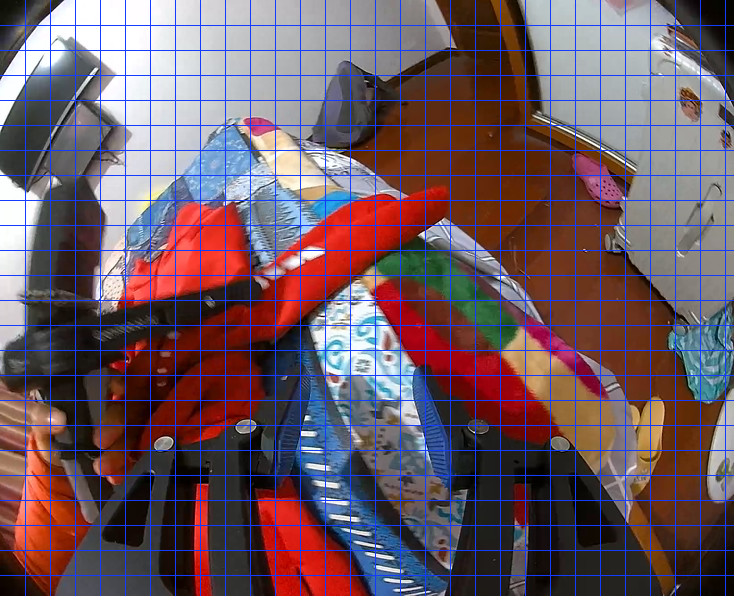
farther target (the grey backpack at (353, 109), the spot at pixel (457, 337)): grey backpack at (353, 109)
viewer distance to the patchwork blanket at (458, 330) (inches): 5.7
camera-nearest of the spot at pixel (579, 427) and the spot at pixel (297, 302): spot at pixel (579, 427)
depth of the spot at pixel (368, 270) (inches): 7.3
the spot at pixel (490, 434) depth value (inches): 2.7
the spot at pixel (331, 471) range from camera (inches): 4.7
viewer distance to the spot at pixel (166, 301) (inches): 4.3
